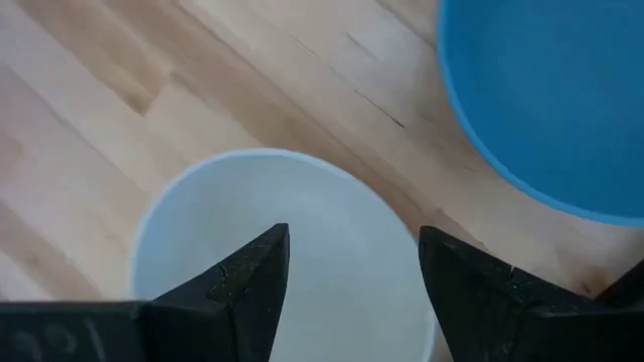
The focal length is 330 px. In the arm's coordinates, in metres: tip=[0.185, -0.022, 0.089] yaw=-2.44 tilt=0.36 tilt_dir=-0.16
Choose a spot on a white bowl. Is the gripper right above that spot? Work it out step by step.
White bowl: pixel (356, 318)
Going straight down, the gripper lands at: (379, 203)
Offset right in the picture ~ -0.012 m
Offset up in the picture ~ -0.070 m
Picture right, in the arm's axes = (cos(yaw), sin(yaw)) = (cos(-2.44), sin(-2.44)) = (-0.764, -0.645)
Picture up, in the arm's axes = (-sin(yaw), cos(yaw)) = (0.645, -0.764)
Move = offset right * picture right + offset up * picture up = -0.012 * (-0.764, -0.645) + (-0.070) * (0.645, -0.764) = (-0.036, 0.061) m
New position = tip + move = (0.185, -0.022) + (-0.036, 0.061) = (0.149, 0.039) m
Distance to move = sqrt((-0.036)**2 + 0.061**2) = 0.071 m
Lined up (within 0.02 m)? 0.071 >= 0.02, so no
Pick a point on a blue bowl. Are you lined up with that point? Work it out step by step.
Blue bowl: pixel (541, 58)
Going straight down, the gripper lands at: (379, 203)
Offset right in the picture ~ 0.084 m
Offset up in the picture ~ 0.079 m
Picture right, in the arm's axes = (cos(yaw), sin(yaw)) = (cos(-2.44), sin(-2.44)) = (-0.764, -0.645)
Picture up, in the arm's axes = (-sin(yaw), cos(yaw)) = (0.645, -0.764)
Move = offset right * picture right + offset up * picture up = 0.084 * (-0.764, -0.645) + 0.079 * (0.645, -0.764) = (-0.013, -0.115) m
New position = tip + move = (0.185, -0.022) + (-0.013, -0.115) = (0.172, -0.137) m
Distance to move = sqrt((-0.013)**2 + (-0.115)**2) = 0.116 m
Lined up (within 0.02 m)? 0.116 >= 0.02, so no
